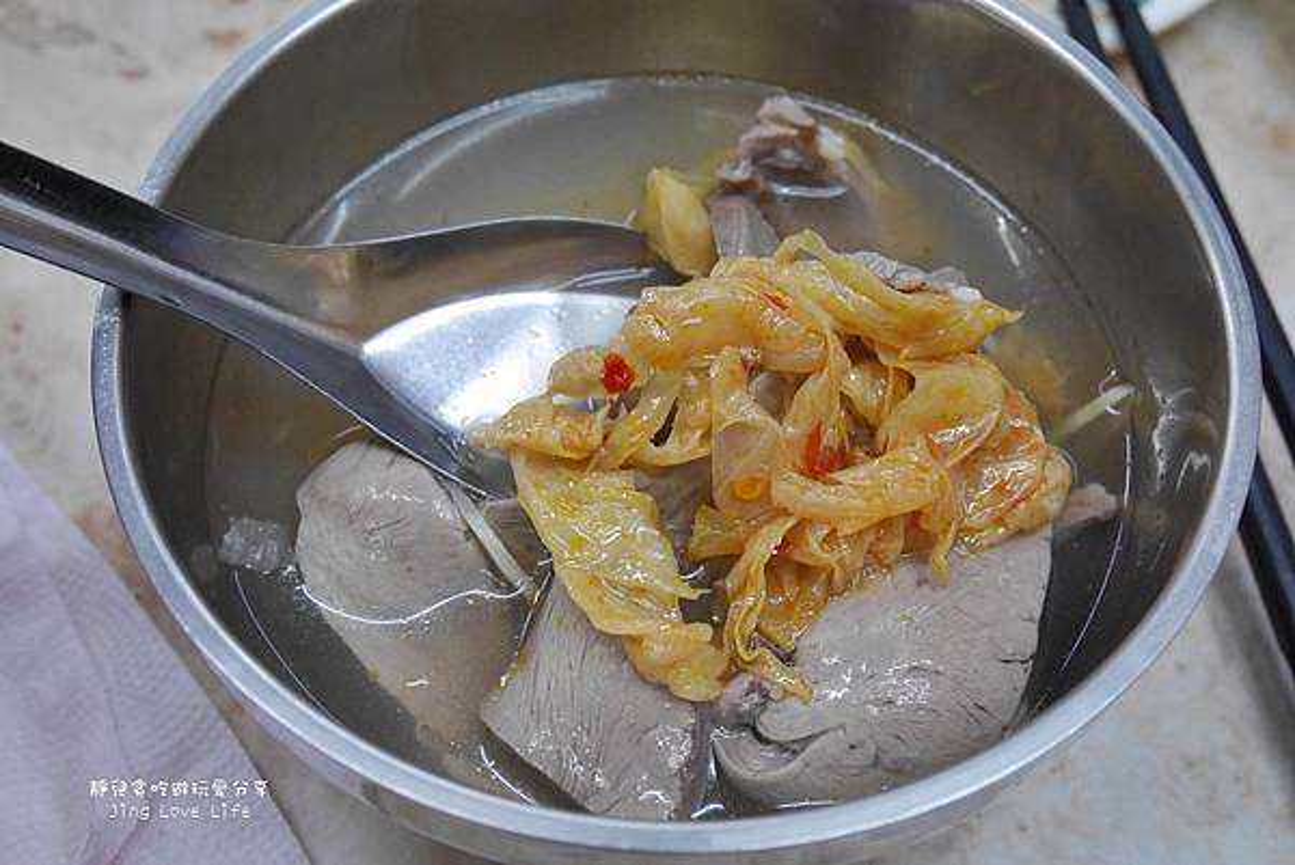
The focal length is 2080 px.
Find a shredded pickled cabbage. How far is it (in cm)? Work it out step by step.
Pixel: (780, 454)
Edges: (534, 518), (1017, 389)
Size in pixels = sqrt((1017 - 534)^2 + (518 - 389)^2) = 500 px
True size ≈ 6.3 cm
Distance = focal length * true size / size in pixels = 2080 * 6.3 / 500 = 26.2 cm
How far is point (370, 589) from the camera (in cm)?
27.1
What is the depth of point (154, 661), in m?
0.283
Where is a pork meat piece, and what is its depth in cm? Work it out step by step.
Pixel: (896, 680)
Edges: (741, 788), (1047, 572)
Size in pixels = sqrt((1047 - 741)^2 + (788 - 572)^2) = 375 px
True size ≈ 4.5 cm
Distance = focal length * true size / size in pixels = 2080 * 4.5 / 375 = 25.0 cm
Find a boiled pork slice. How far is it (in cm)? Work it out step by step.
Pixel: (411, 594)
Edges: (337, 451), (501, 788)
Size in pixels = sqrt((501 - 337)^2 + (788 - 451)^2) = 375 px
True size ≈ 4.9 cm
Distance = focal length * true size / size in pixels = 2080 * 4.9 / 375 = 27.2 cm
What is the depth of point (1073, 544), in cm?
27.6
